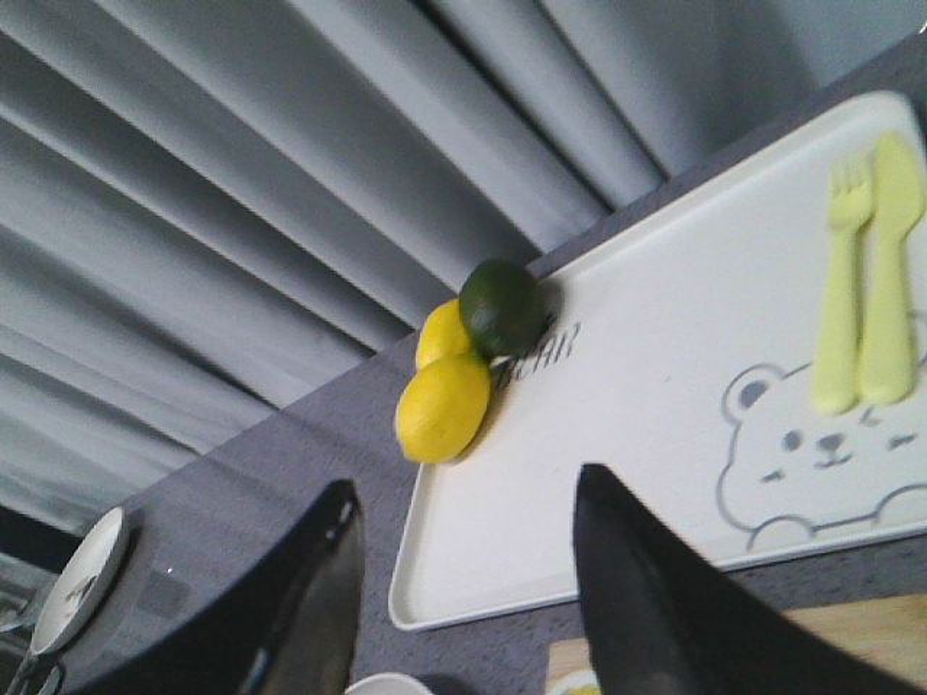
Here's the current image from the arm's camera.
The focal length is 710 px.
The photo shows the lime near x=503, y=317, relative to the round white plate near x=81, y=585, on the right.
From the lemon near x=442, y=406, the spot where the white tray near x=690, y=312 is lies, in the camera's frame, 15.4 centimeters right, 6.6 centimeters up and 7.0 centimeters back.
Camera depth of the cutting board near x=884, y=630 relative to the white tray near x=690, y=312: closer.
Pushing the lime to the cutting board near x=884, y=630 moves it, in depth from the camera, closer
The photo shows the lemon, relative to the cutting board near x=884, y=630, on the left.
